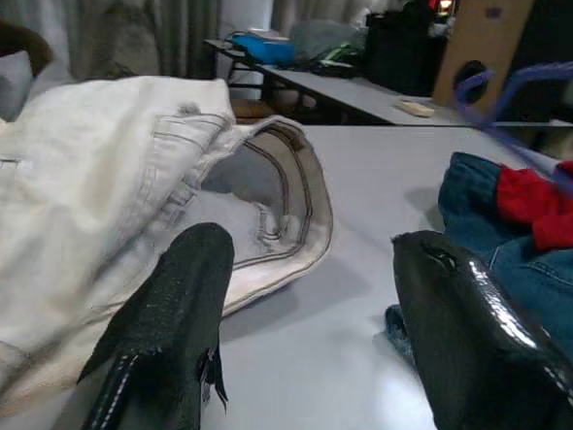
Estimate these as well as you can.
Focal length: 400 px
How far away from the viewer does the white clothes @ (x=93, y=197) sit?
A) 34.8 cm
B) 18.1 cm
B)
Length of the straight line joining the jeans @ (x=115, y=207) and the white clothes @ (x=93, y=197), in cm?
1.1 cm
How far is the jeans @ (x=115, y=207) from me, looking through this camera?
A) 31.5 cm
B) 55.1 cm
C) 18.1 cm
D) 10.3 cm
C)
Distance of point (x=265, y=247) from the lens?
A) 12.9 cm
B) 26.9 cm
B)
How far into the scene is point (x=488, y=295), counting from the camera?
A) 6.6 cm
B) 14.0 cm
A)
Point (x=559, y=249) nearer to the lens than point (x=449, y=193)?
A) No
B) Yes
B)
